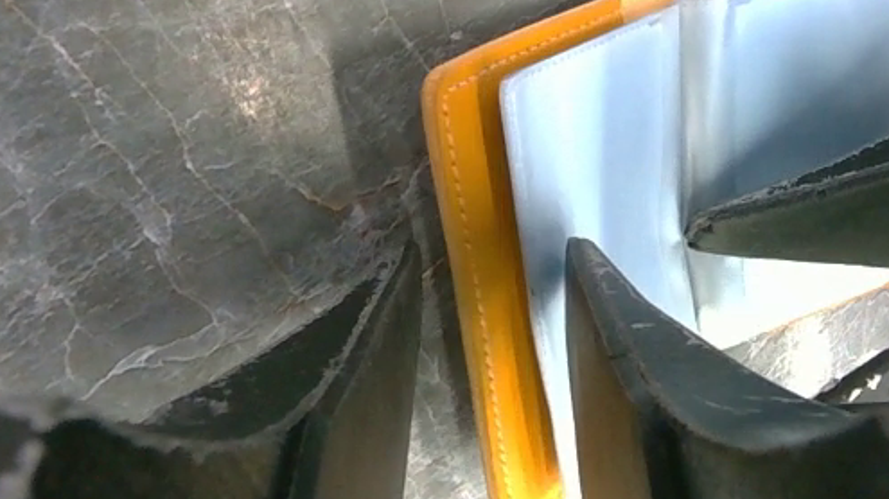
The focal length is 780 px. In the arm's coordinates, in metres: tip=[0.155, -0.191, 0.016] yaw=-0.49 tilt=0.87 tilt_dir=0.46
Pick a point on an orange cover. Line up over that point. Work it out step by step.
Orange cover: pixel (462, 115)
Spot straight below the gripper: (486, 257)
Offset right in the image ≈ -0.005 m
Offset up in the image ≈ 0.028 m
Image right, in the arm's axes = (cos(yaw), sin(yaw)) = (cos(-0.49), sin(-0.49)) = (0.882, -0.471)
Image up, in the arm's axes = (-sin(yaw), cos(yaw)) = (0.471, 0.882)
Move = offset right × image right + offset up × image up = -0.005 × (0.882, -0.471) + 0.028 × (0.471, 0.882) = (0.009, 0.027) m
Target = tip + move = (0.155, -0.191) + (0.009, 0.027) = (0.164, -0.164) m
Distance to move = √(0.009² + 0.027²) = 0.028 m
Already lined up (within 0.02 m)? 0.028 ≥ 0.02, so no
